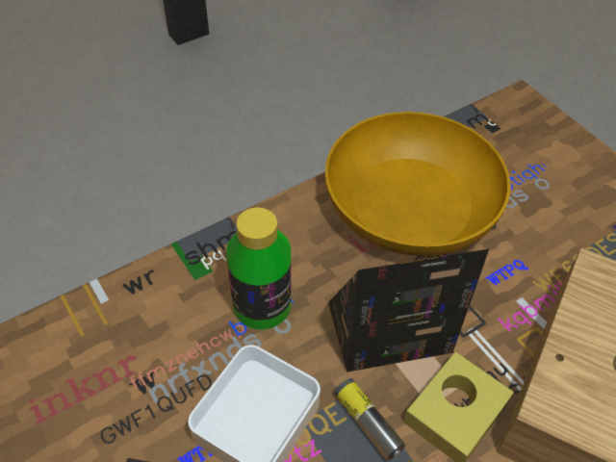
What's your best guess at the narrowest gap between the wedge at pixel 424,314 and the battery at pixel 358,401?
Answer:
1.2 cm
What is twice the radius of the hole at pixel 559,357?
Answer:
0.6 cm
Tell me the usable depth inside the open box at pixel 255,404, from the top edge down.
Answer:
2.2 cm
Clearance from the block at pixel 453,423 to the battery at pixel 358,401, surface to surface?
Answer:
1.4 cm
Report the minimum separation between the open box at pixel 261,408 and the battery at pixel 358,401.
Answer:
1.2 cm
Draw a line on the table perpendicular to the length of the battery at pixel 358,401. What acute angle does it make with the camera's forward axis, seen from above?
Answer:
55°
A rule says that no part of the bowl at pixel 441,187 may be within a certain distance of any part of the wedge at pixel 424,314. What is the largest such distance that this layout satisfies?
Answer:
2.3 cm
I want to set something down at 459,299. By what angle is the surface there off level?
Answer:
90°
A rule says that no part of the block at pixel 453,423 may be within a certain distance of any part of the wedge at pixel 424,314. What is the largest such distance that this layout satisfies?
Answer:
1.0 cm
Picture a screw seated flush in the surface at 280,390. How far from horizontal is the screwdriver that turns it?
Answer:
90°
